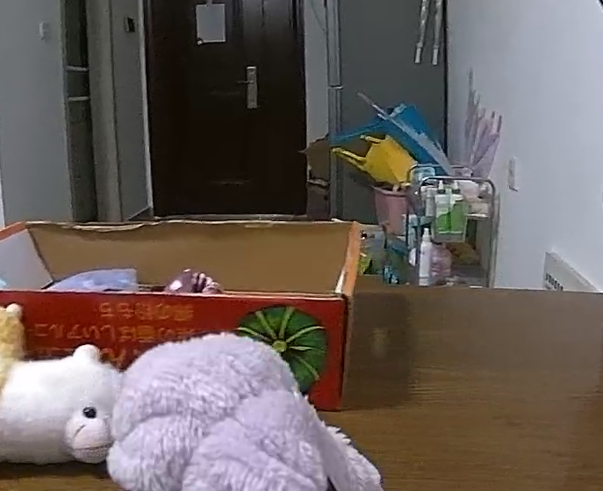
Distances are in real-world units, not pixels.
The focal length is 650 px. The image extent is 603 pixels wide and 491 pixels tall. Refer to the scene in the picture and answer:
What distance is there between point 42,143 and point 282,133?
2042 mm

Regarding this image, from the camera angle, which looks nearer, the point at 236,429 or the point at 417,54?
the point at 236,429

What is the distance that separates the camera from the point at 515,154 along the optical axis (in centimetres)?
179.1

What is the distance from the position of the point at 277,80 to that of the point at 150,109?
97.3 cm

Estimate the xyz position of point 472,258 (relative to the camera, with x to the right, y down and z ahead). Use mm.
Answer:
(548, 33, 2050)

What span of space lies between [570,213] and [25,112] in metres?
2.528

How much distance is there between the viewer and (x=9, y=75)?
2716mm

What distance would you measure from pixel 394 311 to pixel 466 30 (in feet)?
7.156

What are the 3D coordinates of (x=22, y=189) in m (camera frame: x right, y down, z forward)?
(-1.309, -0.292, 2.900)

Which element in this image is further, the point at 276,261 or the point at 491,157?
the point at 491,157

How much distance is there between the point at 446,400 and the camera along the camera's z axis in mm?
394

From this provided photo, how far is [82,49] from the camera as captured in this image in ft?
12.537

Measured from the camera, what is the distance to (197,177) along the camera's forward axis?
488.2cm

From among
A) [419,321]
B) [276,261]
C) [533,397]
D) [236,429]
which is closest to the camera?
[236,429]

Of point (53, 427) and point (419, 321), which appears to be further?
point (419, 321)

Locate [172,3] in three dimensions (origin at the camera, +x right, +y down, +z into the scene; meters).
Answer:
(-0.912, -1.824, 4.580)

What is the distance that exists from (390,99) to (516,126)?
124.8 cm

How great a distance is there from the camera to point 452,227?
1920 mm

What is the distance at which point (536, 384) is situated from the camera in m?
0.416

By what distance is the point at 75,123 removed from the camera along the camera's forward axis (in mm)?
3703

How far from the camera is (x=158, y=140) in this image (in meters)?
4.822

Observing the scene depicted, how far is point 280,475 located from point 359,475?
0.078 feet

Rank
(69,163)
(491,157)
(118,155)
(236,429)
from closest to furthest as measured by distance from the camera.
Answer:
1. (236,429)
2. (491,157)
3. (69,163)
4. (118,155)
